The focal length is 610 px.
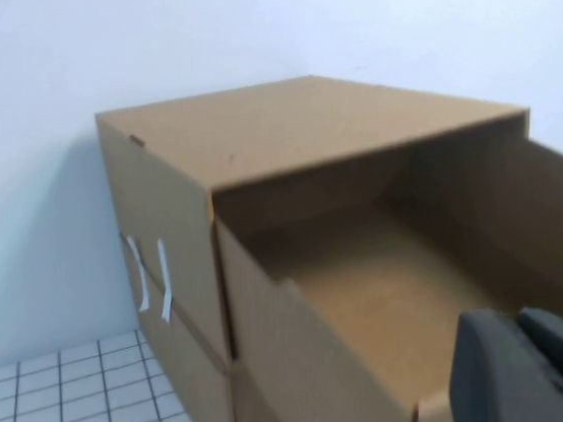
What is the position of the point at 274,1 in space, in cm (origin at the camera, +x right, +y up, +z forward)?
(-0.8, 23.3, 69.3)

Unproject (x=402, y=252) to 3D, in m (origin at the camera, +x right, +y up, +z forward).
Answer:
(0.111, -0.038, 0.566)

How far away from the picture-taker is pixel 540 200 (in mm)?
488

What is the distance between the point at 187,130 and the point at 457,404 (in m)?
0.45

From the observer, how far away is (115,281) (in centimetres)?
74.7

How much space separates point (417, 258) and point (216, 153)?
21.5 cm

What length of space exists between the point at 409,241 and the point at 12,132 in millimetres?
417

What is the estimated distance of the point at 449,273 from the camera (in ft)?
1.73

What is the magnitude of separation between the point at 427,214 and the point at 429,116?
0.16 metres

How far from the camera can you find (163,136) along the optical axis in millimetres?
516

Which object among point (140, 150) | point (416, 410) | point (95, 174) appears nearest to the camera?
point (416, 410)

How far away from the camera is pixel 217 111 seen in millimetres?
599

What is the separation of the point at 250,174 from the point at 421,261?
222mm

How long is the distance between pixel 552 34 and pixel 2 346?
814mm

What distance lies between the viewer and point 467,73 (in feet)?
2.73

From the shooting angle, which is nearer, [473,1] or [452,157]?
[452,157]

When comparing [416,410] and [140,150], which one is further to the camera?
[140,150]

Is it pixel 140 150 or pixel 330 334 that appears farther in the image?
pixel 140 150

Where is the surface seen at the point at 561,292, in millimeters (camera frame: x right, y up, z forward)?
(215, -63, 482)

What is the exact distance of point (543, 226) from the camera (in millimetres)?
490

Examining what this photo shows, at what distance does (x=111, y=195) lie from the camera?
684 millimetres

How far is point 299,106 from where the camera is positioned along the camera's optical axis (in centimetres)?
58.6

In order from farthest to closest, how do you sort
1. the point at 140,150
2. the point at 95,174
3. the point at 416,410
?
the point at 95,174 → the point at 140,150 → the point at 416,410
